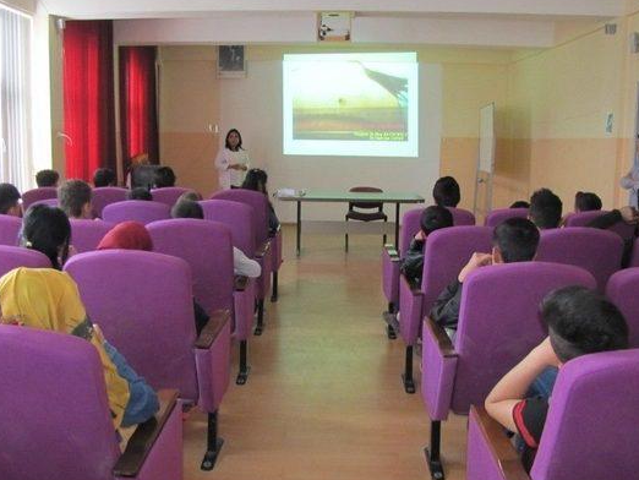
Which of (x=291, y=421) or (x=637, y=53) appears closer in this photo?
(x=291, y=421)

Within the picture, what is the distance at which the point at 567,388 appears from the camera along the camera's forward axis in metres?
1.33

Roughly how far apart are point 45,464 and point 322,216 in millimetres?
8952

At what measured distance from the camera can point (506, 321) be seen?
2266mm

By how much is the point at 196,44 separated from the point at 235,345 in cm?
584

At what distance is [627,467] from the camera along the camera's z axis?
4.69 feet

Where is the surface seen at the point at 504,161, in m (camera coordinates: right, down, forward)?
(2.78, -1.18, 10.15)

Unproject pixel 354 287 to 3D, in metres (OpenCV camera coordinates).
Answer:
(0.30, 0.41, 5.90)

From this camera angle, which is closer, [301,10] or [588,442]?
[588,442]

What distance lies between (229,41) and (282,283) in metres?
3.62

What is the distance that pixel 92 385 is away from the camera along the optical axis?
1354mm

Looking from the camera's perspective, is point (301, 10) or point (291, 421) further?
point (301, 10)

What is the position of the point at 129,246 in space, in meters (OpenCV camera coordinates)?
(-0.74, 0.03, 2.60)

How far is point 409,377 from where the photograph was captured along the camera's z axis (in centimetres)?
354

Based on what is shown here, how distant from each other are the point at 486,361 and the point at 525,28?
22.7ft

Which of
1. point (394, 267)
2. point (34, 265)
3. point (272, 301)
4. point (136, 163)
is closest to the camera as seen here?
point (34, 265)

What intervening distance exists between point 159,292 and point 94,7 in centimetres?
521

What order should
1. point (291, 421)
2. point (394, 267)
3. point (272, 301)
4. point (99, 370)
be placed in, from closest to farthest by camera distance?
point (99, 370) → point (291, 421) → point (394, 267) → point (272, 301)

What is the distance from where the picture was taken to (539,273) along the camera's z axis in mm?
2144

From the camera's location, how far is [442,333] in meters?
2.57

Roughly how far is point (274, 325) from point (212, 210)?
3.26 ft

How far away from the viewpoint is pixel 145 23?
824 cm

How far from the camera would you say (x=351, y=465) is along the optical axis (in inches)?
105
